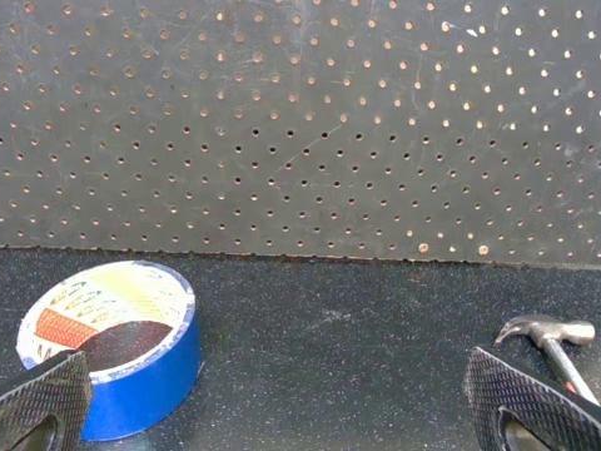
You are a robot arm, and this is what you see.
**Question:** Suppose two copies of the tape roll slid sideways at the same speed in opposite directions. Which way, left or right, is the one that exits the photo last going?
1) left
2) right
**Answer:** 2)

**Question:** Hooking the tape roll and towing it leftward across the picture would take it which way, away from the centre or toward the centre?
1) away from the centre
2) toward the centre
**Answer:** 1)

